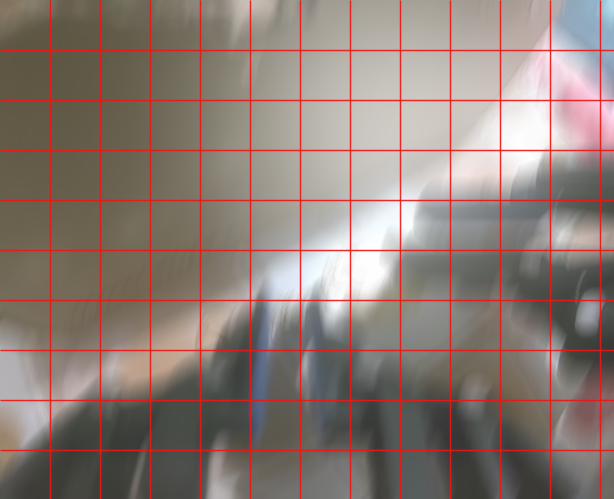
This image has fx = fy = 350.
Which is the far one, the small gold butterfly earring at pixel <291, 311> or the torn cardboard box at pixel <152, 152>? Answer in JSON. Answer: {"result": "small gold butterfly earring"}
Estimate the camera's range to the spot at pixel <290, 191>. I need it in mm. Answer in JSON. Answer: {"result_mm": 114}
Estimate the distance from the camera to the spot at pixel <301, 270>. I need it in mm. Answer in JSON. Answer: {"result_mm": 142}
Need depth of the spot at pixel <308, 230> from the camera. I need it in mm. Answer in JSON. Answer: {"result_mm": 151}
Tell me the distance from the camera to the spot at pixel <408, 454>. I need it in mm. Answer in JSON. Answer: {"result_mm": 55}
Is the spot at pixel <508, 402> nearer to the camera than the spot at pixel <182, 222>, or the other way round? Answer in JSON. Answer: {"result": "spot at pixel <182, 222>"}
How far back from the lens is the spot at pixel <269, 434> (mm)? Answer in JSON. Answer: {"result_mm": 112}
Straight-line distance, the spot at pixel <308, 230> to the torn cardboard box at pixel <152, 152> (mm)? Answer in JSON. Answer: {"result_mm": 99}
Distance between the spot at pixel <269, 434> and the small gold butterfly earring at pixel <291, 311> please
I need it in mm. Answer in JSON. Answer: {"result_mm": 49}
